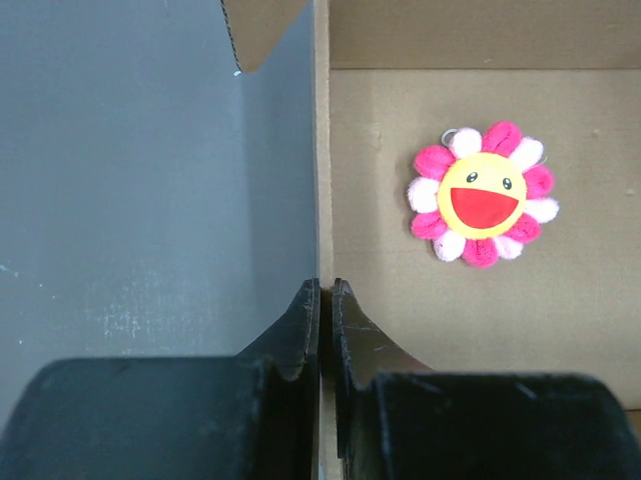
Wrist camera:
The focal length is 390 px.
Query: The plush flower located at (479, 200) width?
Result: 67 mm
